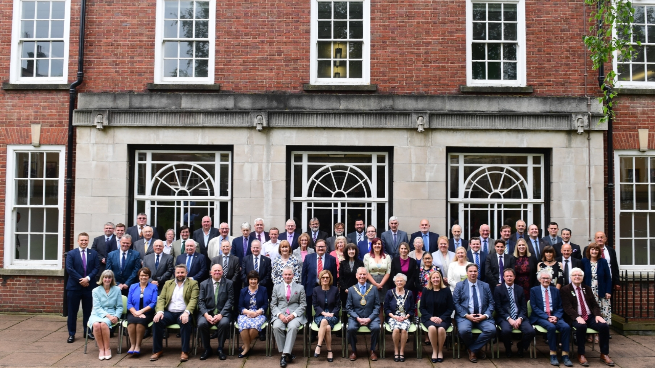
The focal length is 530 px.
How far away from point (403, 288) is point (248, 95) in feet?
17.0

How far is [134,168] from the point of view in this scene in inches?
441

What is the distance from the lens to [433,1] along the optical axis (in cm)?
1103

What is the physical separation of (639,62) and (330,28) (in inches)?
264

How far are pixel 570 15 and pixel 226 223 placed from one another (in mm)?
8322

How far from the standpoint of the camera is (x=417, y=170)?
10.8 m

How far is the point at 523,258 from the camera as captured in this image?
8.76 meters

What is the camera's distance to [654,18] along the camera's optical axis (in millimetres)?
11174

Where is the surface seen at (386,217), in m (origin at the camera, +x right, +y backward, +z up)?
(1.24, -10.98, -0.70)

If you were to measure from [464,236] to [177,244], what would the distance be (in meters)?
5.78

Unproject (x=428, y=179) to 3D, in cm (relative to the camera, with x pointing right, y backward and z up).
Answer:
(209, -1077, 10)

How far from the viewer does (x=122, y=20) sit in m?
11.2

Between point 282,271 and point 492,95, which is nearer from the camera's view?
point 282,271

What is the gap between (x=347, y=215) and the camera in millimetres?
11034

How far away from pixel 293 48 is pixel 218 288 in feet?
17.5

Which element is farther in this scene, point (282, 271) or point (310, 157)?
point (310, 157)

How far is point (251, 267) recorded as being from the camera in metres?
8.93

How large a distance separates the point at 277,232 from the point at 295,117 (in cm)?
266

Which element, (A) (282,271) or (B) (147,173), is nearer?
(A) (282,271)

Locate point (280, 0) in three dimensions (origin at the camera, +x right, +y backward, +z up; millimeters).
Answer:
(-983, -11117, 3888)

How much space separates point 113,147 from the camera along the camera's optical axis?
1095 centimetres
